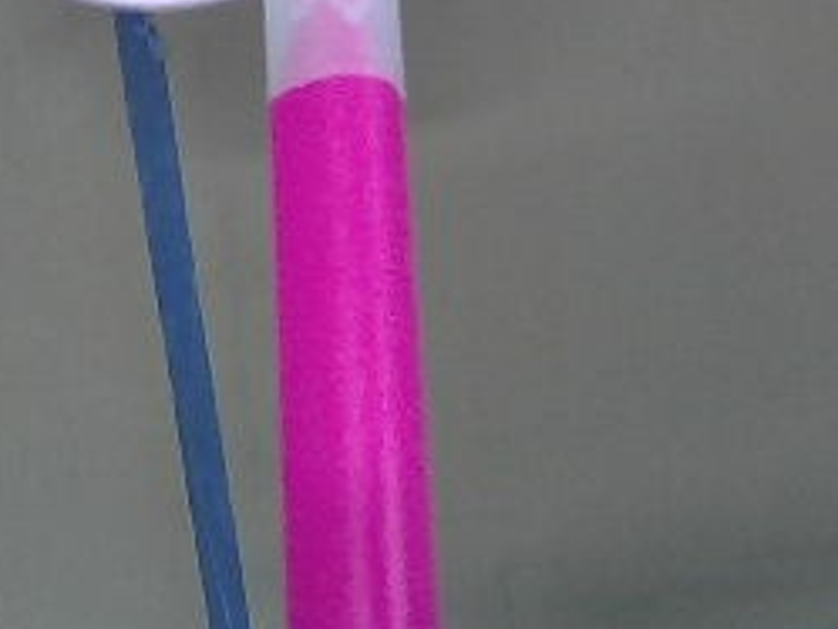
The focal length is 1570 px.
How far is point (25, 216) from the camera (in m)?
0.361
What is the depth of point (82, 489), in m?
0.375
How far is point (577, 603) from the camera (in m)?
0.393
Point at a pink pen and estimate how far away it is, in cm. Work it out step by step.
Position in the image: (348, 284)
Edge pixels: (285, 411), (423, 405)
Size in the image = √((423 - 285)² + (411 - 405)²) = 138 px
Actual size ≈ 1.4 cm
Depth = focal length · actual size / size in the image = 1570 · 1.4 / 138 = 15.9 cm
